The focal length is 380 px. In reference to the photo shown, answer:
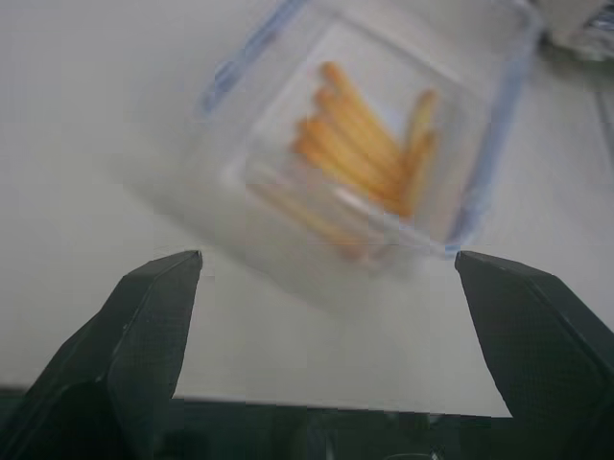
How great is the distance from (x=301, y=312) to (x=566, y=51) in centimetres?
29.7

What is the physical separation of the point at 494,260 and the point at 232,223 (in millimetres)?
136

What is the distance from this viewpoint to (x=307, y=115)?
0.757 feet

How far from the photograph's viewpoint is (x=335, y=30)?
0.264 meters

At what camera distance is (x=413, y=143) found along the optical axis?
0.791 feet

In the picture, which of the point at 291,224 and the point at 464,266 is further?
the point at 291,224

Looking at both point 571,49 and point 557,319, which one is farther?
point 571,49

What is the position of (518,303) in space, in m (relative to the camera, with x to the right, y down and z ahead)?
(0.042, 0.014, 0.074)

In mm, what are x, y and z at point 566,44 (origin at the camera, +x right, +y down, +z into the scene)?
(205, -149, 296)

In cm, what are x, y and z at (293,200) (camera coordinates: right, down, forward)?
(-0.8, -1.7, 20.6)

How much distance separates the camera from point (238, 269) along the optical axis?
0.184 meters

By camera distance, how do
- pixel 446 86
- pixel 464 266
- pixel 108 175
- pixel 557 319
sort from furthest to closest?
1. pixel 446 86
2. pixel 108 175
3. pixel 464 266
4. pixel 557 319

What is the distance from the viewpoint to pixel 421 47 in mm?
275

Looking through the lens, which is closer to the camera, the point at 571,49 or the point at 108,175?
the point at 108,175

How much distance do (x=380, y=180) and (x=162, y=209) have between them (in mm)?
123

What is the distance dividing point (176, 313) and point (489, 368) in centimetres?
7.1

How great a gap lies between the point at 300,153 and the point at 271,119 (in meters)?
0.028

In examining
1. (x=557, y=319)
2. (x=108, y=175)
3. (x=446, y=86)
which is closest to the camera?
(x=557, y=319)

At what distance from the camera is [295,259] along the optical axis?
19.3 centimetres

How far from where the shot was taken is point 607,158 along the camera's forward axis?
266mm

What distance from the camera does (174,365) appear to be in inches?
3.12

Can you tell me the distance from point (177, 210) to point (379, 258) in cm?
10.7

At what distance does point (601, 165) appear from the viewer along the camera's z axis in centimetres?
26.2
